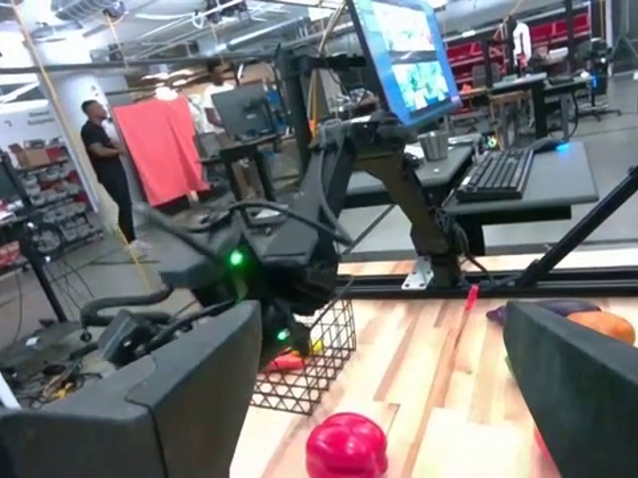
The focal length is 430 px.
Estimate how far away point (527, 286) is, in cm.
73.9
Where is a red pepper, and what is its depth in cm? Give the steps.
Pixel: (346, 444)
Endpoints: (306, 445), (386, 445)
Size in pixels = 386 - 306 = 80 px
Real size ≈ 8.5 cm
Depth = focal length · real size / size in pixels = 430 · 8.5 / 80 = 45.7 cm
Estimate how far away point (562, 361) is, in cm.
8.1
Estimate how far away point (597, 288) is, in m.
0.691
